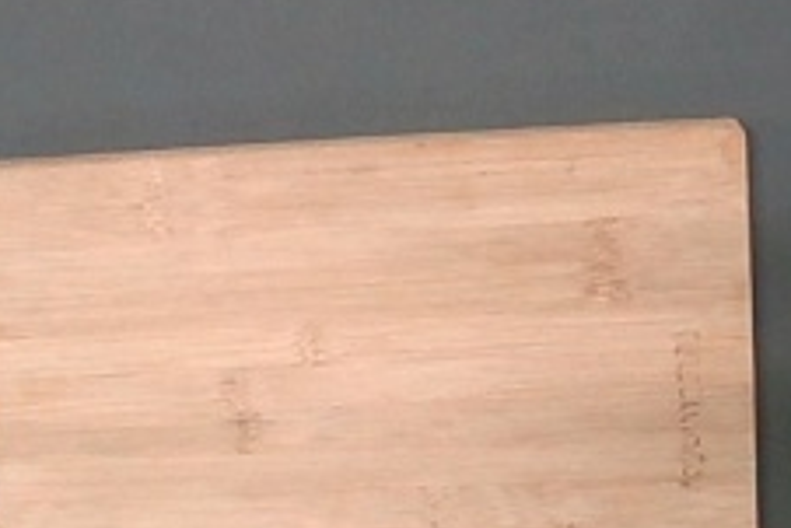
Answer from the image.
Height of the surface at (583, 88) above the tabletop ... 0.0 centimetres
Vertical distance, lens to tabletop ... 54.4 centimetres
